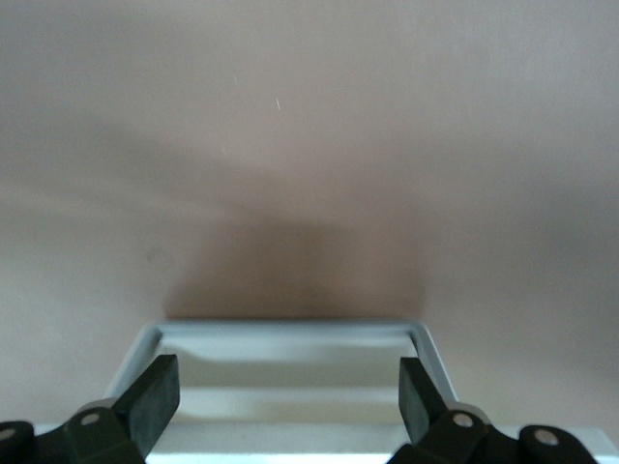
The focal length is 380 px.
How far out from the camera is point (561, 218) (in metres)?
0.327

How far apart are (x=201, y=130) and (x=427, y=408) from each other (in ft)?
0.848

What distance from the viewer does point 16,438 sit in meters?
0.097

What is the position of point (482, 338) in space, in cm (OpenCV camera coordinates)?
(18.0, 10.9, 39.5)

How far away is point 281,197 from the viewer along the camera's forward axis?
0.322m

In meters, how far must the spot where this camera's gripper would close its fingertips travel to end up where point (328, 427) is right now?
0.117

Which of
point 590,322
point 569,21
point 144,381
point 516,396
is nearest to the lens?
point 144,381

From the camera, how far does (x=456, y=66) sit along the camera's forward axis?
10.66 inches

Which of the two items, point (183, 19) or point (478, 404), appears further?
point (478, 404)

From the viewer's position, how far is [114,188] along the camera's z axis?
12.58 inches

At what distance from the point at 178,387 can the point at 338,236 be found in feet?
0.699

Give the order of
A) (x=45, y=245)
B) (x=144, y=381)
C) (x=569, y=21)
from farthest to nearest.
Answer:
(x=45, y=245), (x=569, y=21), (x=144, y=381)

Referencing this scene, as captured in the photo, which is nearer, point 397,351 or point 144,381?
point 144,381

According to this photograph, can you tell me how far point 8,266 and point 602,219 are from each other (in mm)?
552

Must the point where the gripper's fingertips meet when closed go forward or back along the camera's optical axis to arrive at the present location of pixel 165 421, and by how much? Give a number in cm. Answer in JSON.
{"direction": "back", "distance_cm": 2.6}

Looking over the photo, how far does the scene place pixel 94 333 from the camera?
1.310 ft

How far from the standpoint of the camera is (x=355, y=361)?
386 millimetres

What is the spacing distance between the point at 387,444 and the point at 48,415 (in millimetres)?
448

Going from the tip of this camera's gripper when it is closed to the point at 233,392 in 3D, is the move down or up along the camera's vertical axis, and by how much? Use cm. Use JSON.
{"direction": "down", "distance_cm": 7.2}

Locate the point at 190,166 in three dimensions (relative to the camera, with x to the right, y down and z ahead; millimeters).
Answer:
(-102, -58, 310)

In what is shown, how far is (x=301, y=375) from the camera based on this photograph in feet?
1.290

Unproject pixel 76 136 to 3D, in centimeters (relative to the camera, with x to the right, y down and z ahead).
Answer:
(-19.0, -8.0, 29.9)

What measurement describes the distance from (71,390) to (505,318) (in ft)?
1.636

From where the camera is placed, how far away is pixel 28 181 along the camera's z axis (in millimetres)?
318

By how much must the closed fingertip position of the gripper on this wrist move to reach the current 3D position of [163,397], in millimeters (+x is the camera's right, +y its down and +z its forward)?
(-44, -3, -28)

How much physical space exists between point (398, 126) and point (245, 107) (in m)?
0.120

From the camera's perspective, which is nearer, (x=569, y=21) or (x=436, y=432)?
(x=436, y=432)
